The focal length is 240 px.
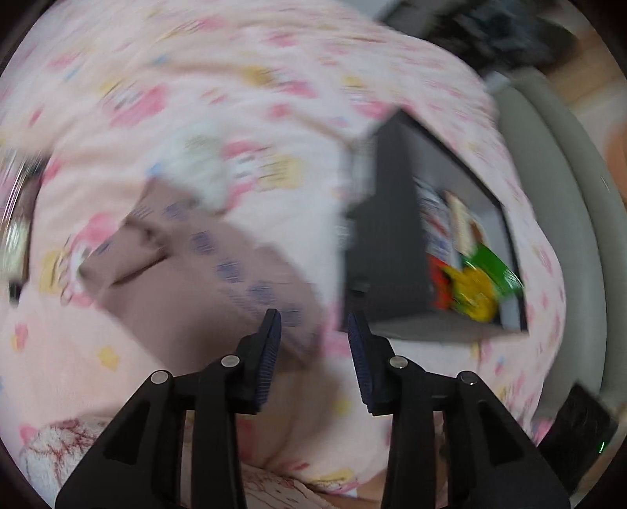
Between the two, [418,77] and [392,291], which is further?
[418,77]

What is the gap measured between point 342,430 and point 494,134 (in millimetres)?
986

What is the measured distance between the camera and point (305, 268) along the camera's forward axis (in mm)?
209

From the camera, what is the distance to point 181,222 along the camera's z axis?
156 millimetres

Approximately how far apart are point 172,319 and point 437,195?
1.265 feet

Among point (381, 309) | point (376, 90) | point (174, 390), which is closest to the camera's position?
point (174, 390)

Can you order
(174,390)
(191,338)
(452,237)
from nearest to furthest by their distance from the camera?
(174,390), (191,338), (452,237)

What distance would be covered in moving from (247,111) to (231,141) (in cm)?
5.4

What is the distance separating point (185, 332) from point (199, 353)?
17 mm

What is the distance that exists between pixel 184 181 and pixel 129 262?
0.243 feet

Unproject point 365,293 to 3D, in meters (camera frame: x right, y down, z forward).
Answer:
(0.044, 0.031, 0.192)

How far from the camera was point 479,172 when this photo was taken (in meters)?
0.468

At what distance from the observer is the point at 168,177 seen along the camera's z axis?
0.157m

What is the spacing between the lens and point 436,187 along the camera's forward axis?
33.2cm

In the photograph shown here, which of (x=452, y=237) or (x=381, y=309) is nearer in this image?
(x=381, y=309)

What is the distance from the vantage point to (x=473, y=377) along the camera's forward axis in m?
0.062

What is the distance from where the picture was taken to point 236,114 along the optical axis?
226 millimetres

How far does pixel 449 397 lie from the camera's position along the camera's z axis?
0.197 ft

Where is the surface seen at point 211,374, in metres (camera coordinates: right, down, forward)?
(-0.033, 0.040, 0.068)

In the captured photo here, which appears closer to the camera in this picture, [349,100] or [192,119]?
[192,119]

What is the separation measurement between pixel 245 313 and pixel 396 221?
0.135 meters

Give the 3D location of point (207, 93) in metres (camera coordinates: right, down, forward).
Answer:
(-0.121, -0.189, 0.216)

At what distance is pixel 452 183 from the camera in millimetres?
317
